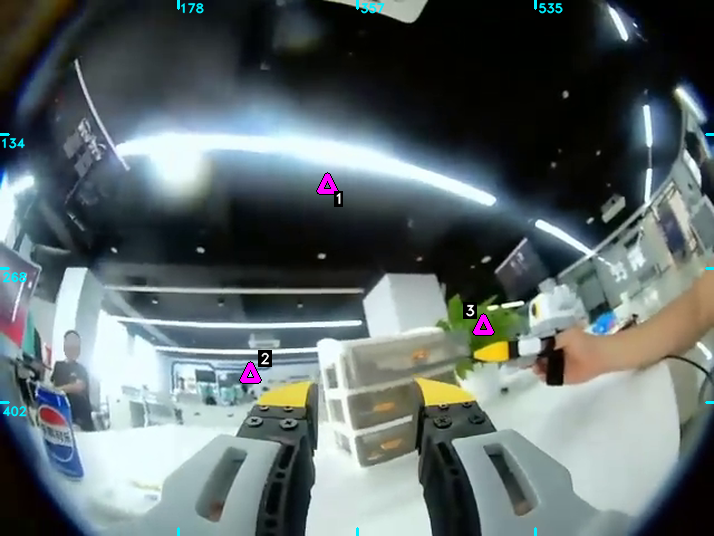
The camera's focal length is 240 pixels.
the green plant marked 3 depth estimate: 0.65 m.
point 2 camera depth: 4.60 m.
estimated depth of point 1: 2.41 m.
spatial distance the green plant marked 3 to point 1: 2.21 m.
